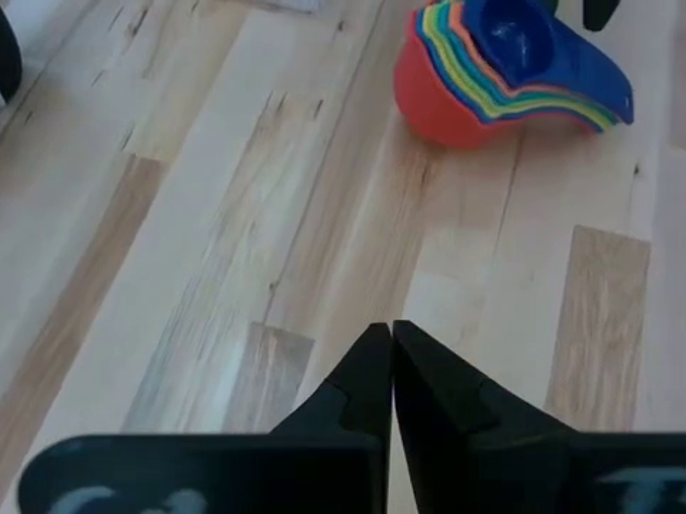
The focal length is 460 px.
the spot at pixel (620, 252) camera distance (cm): 27.9
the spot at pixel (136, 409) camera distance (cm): 25.7
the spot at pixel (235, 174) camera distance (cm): 30.9
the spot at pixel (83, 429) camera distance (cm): 25.5
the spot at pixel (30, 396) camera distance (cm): 26.2
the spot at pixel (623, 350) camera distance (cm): 25.8
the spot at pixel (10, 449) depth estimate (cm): 25.2
